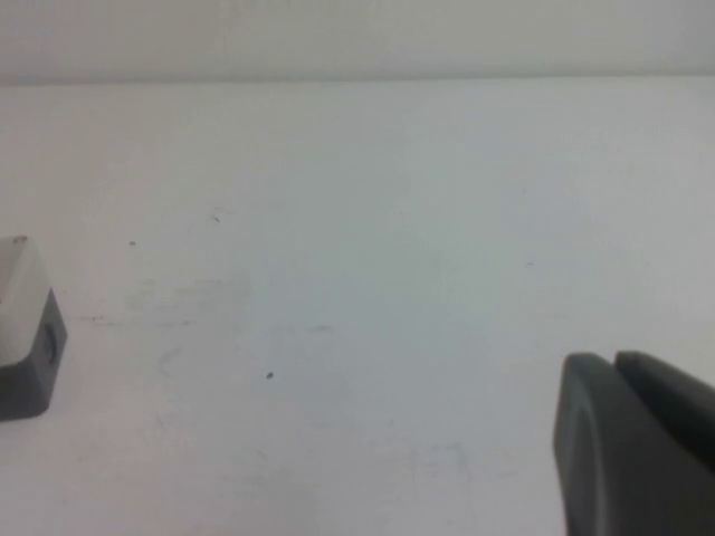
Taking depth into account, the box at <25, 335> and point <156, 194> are 0.223 metres apart.
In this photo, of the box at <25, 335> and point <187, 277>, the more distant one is point <187, 277>.
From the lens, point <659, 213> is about 0.464 metres away.
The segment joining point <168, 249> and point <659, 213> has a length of 0.333 metres.
